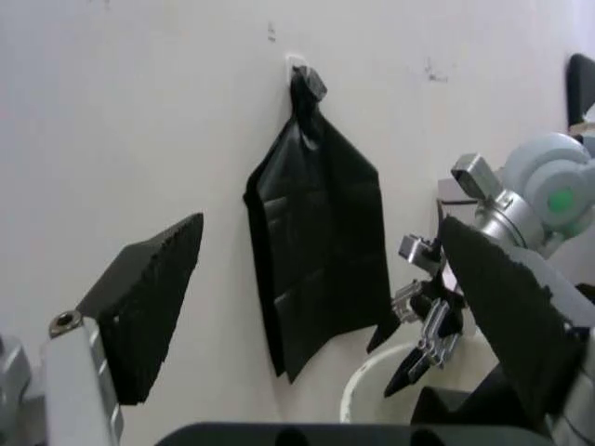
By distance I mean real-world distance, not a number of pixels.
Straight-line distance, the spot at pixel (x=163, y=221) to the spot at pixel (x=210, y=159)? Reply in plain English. The real-world distance between the spot at pixel (x=163, y=221) and the spot at pixel (x=210, y=159) is approximately 0.11 m.
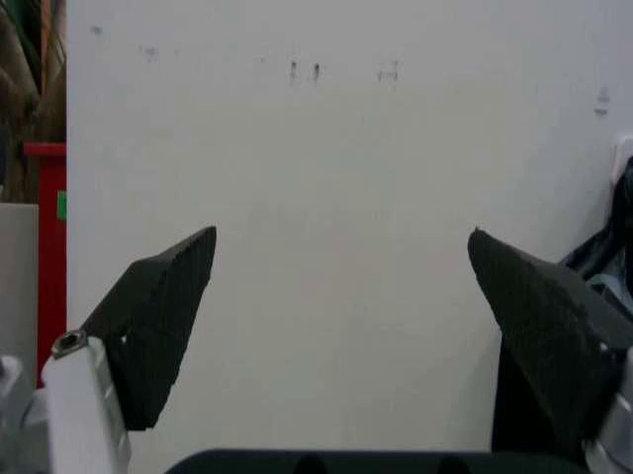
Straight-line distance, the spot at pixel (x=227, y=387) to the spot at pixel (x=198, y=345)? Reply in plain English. The real-world distance between the spot at pixel (x=227, y=387) and the spot at pixel (x=198, y=345) is approximately 0.06 m.
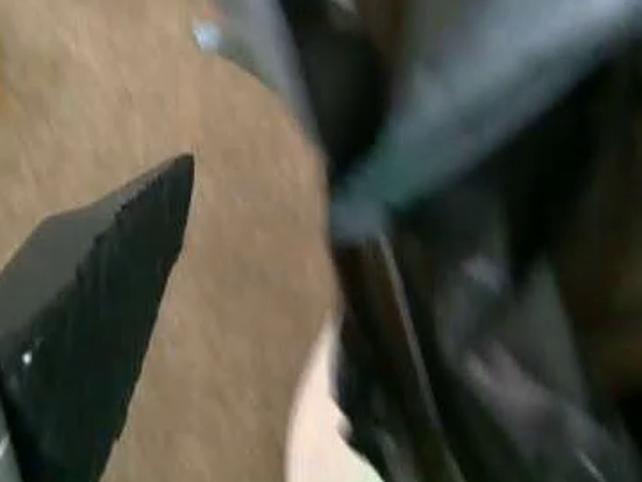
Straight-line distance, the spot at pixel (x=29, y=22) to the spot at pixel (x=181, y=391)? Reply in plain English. The real-world distance between the spot at pixel (x=29, y=22) and the spot at pixel (x=181, y=391) is approximately 0.23 m.
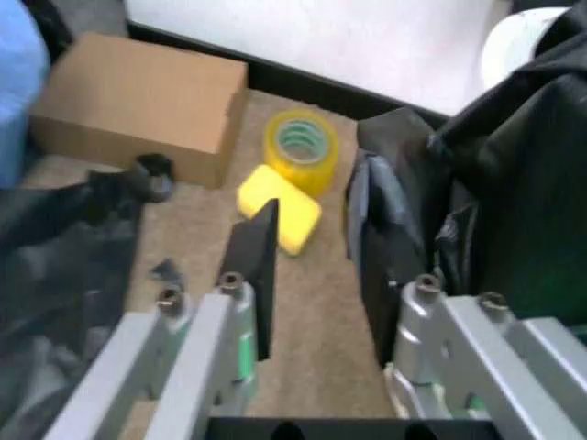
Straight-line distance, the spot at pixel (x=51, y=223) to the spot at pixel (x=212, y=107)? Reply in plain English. The real-world distance between the spot at pixel (x=51, y=223) and the spot at pixel (x=212, y=107) is approximately 0.20 m.
